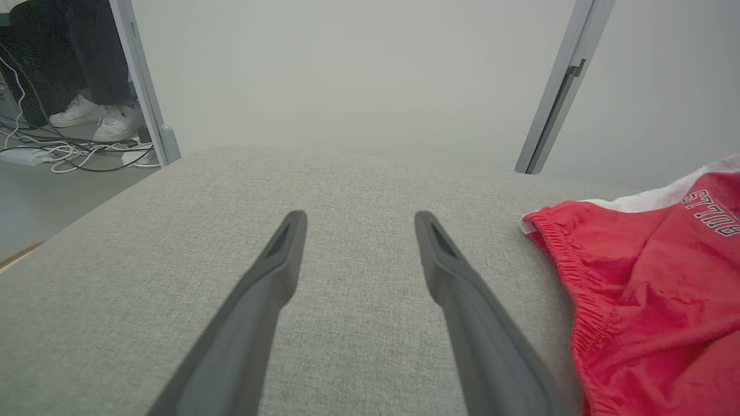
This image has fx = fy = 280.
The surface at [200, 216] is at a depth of 27.9cm.
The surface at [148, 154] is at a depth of 120.0cm.
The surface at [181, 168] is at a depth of 38.5cm.
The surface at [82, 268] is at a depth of 22.1cm.
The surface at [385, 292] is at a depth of 21.1cm.
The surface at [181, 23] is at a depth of 66.0cm.
